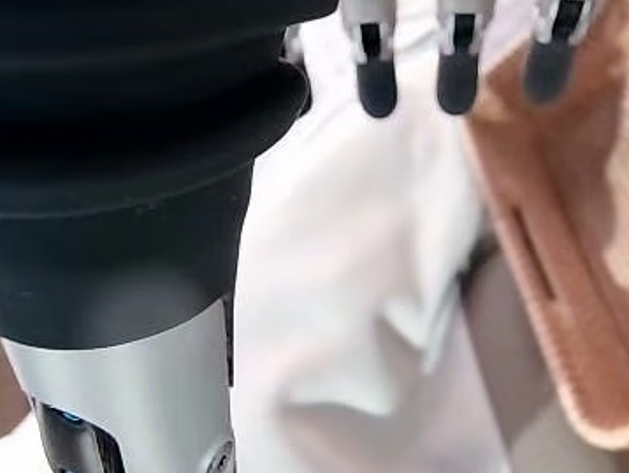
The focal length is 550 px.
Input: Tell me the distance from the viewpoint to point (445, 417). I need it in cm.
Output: Around 37.9 centimetres.
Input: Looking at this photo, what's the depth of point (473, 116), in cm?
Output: I'd say 45.0 centimetres.
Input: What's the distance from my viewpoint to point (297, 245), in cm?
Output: About 40.5 centimetres.
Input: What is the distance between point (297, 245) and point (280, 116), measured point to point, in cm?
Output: They're about 34.0 centimetres apart.
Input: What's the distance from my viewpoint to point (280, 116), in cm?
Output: Its depth is about 6.5 centimetres.
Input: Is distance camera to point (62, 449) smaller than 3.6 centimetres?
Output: No
